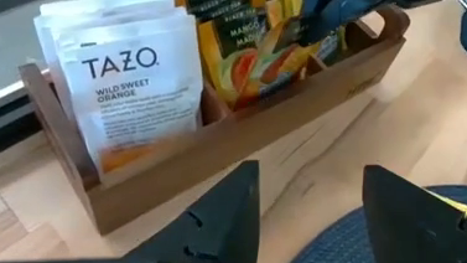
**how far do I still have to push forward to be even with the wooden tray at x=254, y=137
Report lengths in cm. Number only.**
13.7

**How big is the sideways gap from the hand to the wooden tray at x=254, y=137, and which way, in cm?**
left 2.7

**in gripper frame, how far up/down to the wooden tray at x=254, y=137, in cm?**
down 4.7

